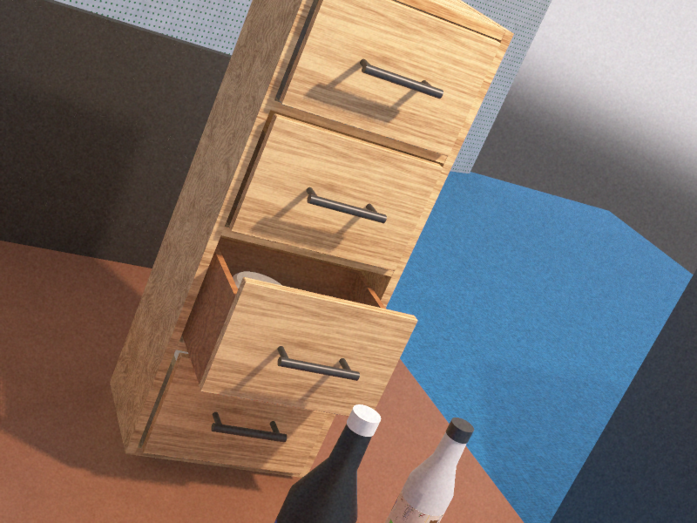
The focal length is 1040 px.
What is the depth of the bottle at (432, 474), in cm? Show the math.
Actual size ≈ 4.9 cm
Opposite edges: (417, 467), (453, 485)
Apparent size = √((453 - 417)² + (485 - 467)²) = 40 px
Depth = focal length · actual size / apparent size = 1040 · 4.9 / 40 = 127.4 cm
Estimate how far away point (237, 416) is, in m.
1.345
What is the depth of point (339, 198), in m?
1.241
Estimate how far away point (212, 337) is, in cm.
120.1
